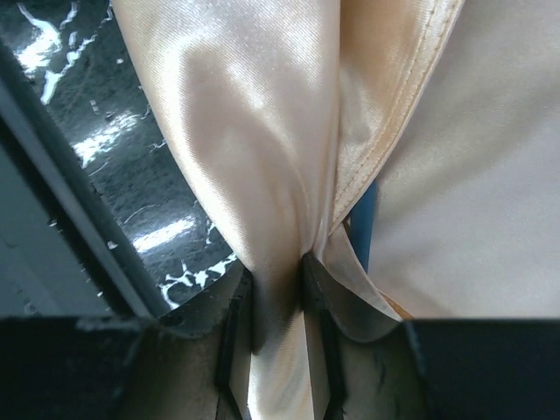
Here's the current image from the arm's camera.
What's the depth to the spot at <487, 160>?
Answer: 4.6 inches from the camera.
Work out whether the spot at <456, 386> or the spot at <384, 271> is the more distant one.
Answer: That's the spot at <384, 271>.
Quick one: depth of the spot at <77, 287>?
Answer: About 8.2 inches from the camera.
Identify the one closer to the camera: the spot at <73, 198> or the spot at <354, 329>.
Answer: That's the spot at <354, 329>.
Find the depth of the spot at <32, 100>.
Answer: It's about 6.6 inches away.
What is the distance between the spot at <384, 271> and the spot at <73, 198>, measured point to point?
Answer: About 6.6 inches apart.
